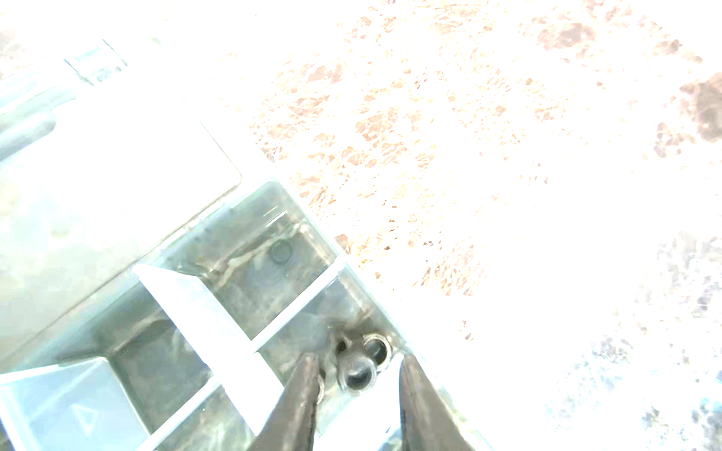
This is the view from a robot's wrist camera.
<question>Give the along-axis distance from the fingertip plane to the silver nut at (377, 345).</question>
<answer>2.1 inches</answer>
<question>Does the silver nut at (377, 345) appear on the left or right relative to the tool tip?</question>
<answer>right</answer>
